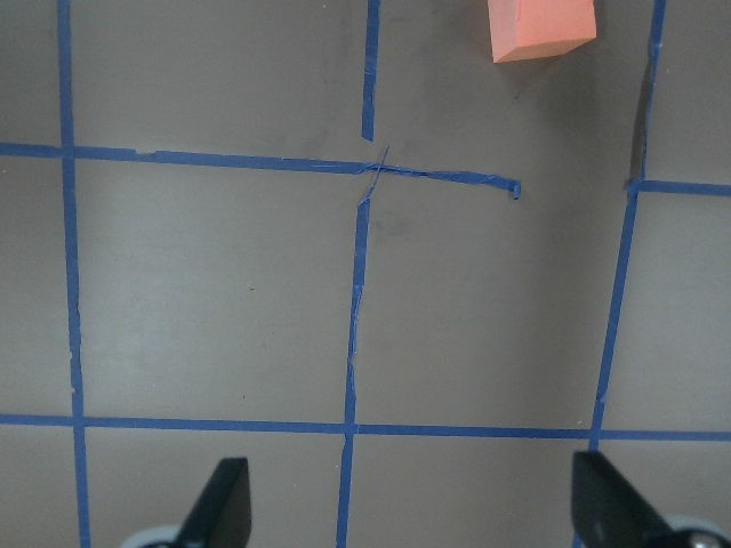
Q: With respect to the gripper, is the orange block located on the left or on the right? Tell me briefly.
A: It's right for the orange block.
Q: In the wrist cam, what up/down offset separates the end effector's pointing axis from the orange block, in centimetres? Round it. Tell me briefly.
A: Shift 21 cm up to line up.
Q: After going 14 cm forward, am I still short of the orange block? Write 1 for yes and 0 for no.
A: 1
